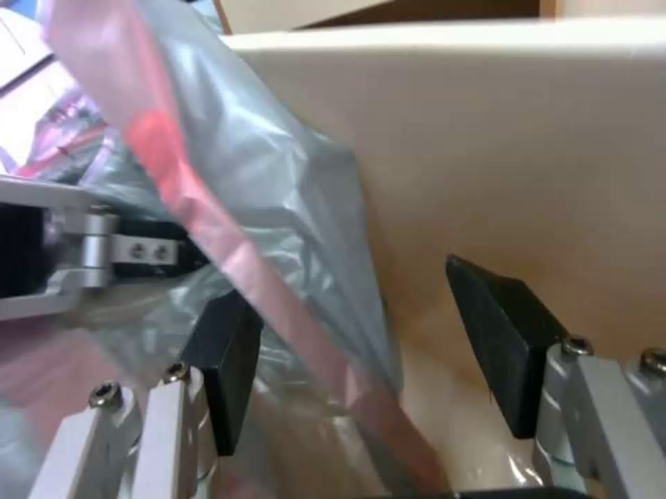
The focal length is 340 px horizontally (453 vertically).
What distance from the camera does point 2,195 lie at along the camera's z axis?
13.2 centimetres

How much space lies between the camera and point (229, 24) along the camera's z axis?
0.458 metres

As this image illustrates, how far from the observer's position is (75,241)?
0.149m

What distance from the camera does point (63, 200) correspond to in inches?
5.70
